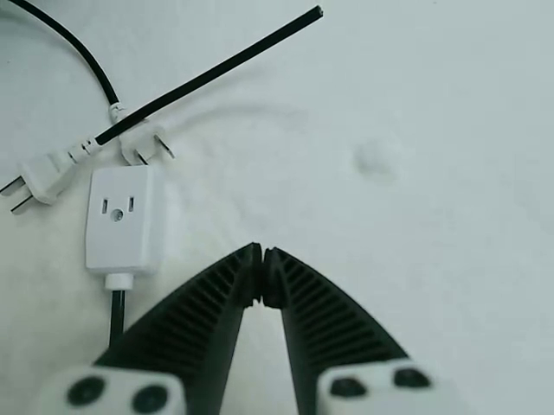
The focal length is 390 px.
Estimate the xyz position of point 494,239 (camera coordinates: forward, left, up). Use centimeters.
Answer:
(17.7, -10.0, -1.6)

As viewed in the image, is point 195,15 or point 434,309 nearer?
point 434,309

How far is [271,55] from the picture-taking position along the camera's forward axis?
21.8 cm

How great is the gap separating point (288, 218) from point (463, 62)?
0.414 ft

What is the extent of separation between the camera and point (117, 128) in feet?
0.648

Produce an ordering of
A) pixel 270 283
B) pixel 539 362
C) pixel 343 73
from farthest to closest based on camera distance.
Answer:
pixel 343 73 > pixel 539 362 > pixel 270 283

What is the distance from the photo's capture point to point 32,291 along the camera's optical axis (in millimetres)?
182

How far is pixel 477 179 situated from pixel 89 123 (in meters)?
0.198

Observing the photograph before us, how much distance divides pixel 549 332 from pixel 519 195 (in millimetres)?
61

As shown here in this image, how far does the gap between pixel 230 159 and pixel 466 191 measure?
114 millimetres

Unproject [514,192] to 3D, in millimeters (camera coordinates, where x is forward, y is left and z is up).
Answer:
(184, -113, 6)

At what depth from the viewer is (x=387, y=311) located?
17.0cm

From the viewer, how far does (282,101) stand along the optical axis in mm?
208

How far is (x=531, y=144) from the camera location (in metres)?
0.191

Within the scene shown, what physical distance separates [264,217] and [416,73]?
112 mm

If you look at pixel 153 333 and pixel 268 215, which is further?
pixel 268 215

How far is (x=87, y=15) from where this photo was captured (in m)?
0.236

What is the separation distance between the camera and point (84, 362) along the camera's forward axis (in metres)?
0.170

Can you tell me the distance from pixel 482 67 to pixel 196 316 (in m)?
0.196

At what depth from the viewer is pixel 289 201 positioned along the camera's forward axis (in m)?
0.189

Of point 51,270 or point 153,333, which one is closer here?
point 153,333

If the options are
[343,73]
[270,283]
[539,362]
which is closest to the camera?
[270,283]

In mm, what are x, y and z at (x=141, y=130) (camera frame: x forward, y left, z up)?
(193, 64, 36)
